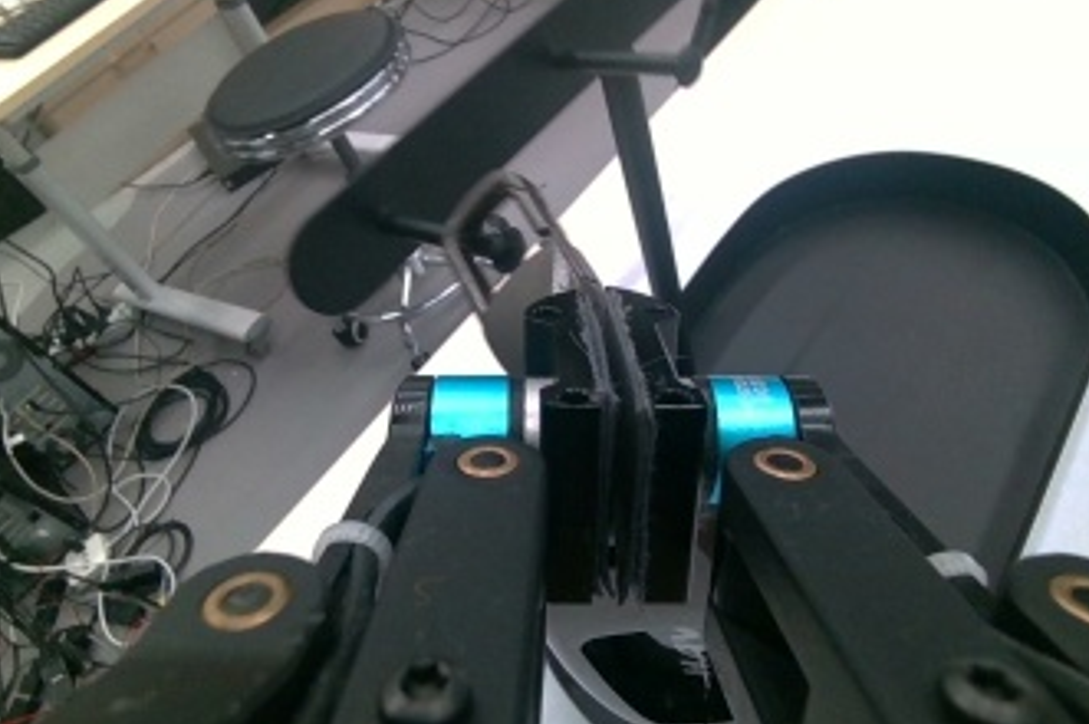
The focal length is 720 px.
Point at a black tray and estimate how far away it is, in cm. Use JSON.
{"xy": [909, 281], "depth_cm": 33.2}
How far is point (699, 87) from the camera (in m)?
0.488
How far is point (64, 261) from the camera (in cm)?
180.6
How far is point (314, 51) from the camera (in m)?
1.025
